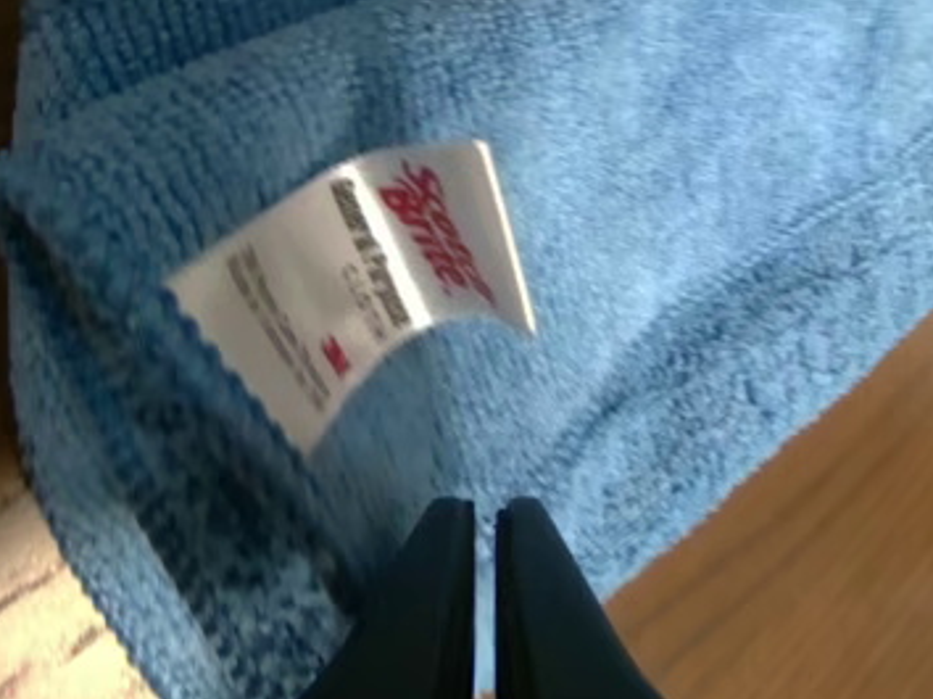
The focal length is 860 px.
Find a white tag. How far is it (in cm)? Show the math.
Position in the image: (375, 259)
Edge pixels: (225, 360), (503, 211)
Span in pixels = sqrt((503 - 225)^2 + (360 - 211)^2) = 315 px
Real span: about 3.0 cm
Depth = focal length * real span / span in pixels = 860 * 3.0 / 315 = 8.2 cm
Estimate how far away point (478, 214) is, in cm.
8.5
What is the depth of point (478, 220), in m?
0.085
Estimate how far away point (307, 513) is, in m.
0.089
